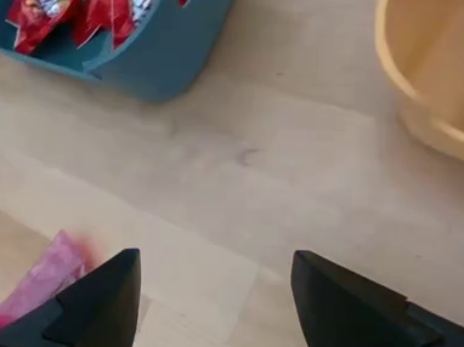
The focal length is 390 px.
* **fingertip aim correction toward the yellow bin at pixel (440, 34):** Right by 11.4 cm, up by 6.2 cm.
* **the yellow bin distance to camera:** 18.8 cm.
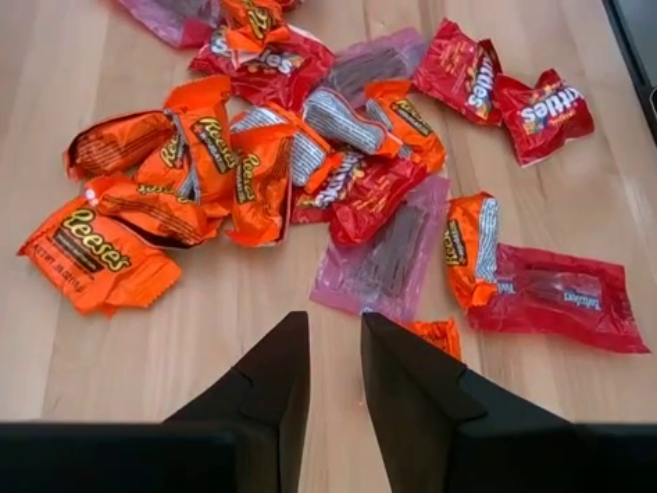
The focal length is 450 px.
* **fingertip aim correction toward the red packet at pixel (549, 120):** Right by 16.7 cm, up by 3.7 cm.
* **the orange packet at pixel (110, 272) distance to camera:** 23.2 cm.
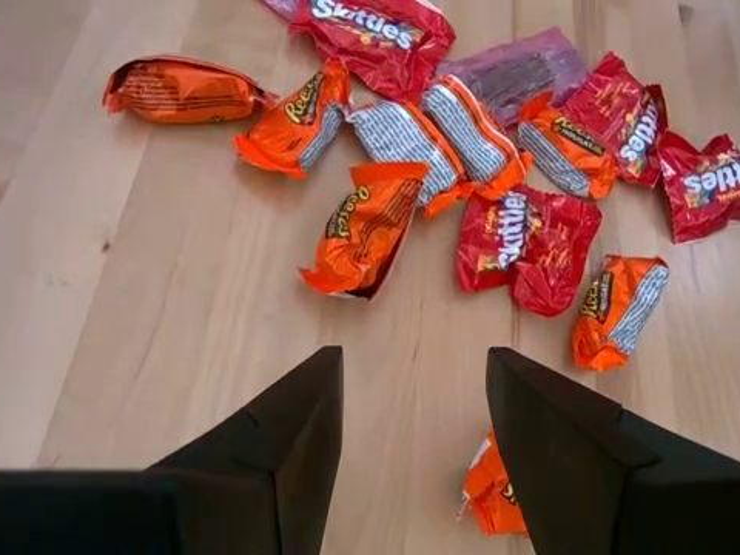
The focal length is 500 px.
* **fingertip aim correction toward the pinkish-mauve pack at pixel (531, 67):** Right by 8.3 cm, up by 7.6 cm.
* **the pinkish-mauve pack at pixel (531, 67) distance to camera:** 30.8 cm.
